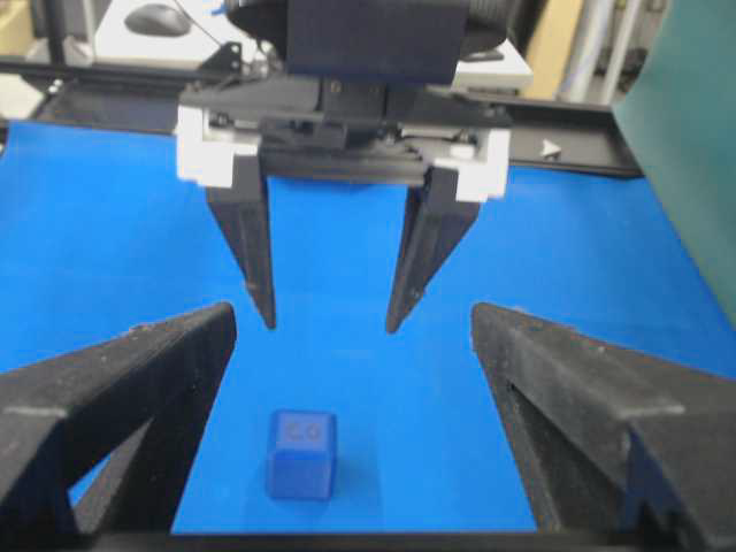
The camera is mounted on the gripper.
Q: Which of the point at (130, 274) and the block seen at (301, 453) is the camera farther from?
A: The point at (130, 274) is farther.
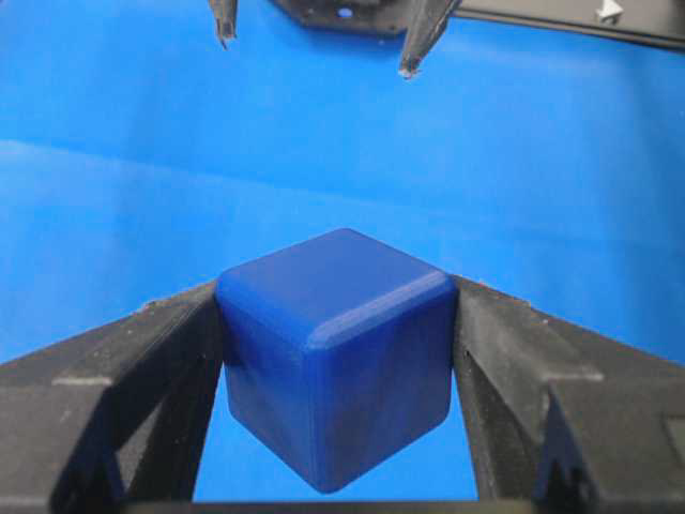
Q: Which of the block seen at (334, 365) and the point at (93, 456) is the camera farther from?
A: The block seen at (334, 365) is farther.
